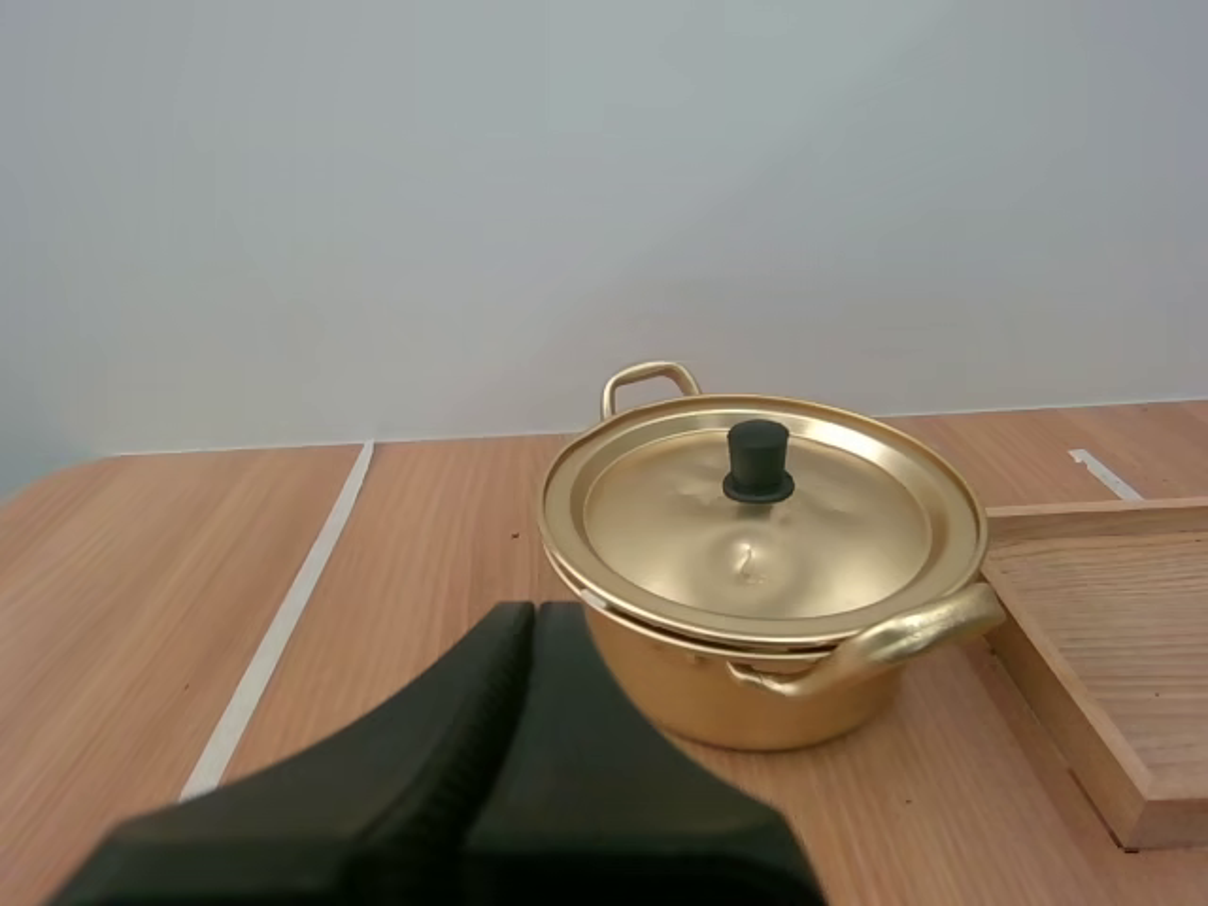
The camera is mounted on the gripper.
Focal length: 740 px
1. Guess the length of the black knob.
3.2cm.
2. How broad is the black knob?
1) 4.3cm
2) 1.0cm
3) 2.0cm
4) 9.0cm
3
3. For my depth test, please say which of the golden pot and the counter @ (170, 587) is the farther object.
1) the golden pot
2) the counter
2
